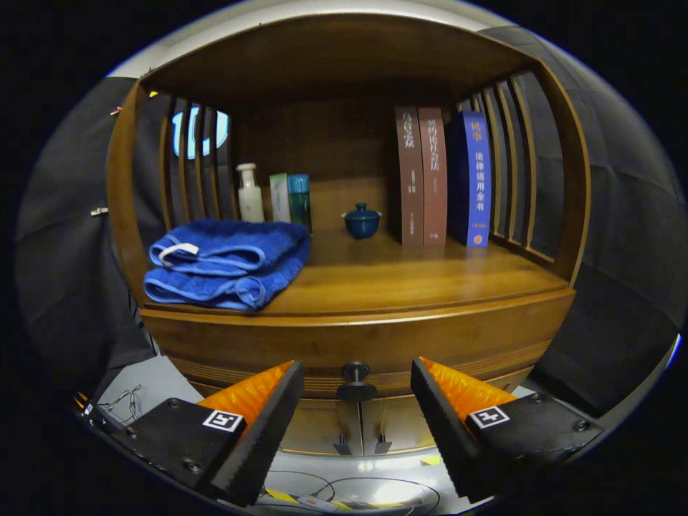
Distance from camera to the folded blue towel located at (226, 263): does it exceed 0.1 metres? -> yes
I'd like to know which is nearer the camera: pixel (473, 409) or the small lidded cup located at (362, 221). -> pixel (473, 409)
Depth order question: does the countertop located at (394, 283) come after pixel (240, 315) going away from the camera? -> yes
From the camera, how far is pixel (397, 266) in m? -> 0.285 metres
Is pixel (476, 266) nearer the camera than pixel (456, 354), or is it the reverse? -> pixel (456, 354)
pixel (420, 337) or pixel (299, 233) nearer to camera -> pixel (420, 337)
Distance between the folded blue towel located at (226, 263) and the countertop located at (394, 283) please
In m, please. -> 0.175 metres
